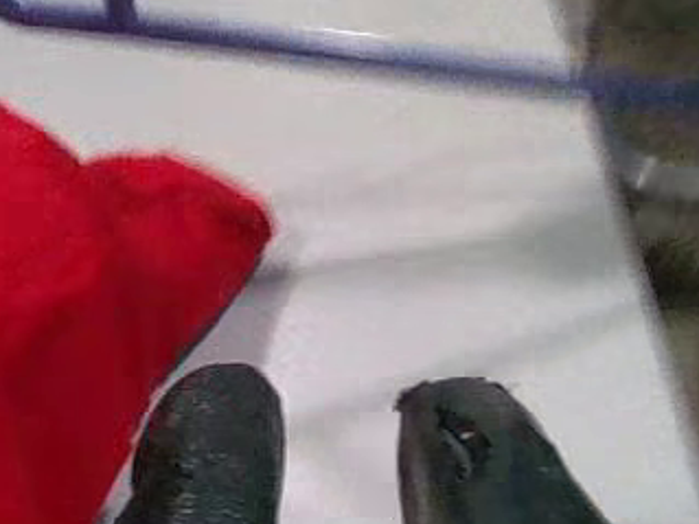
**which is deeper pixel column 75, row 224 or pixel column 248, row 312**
pixel column 248, row 312

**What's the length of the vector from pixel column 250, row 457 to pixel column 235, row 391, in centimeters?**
1.2cm

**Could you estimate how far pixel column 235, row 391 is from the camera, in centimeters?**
8.6cm

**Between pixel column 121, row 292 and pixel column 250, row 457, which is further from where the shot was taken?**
pixel column 121, row 292

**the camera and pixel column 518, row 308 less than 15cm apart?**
no

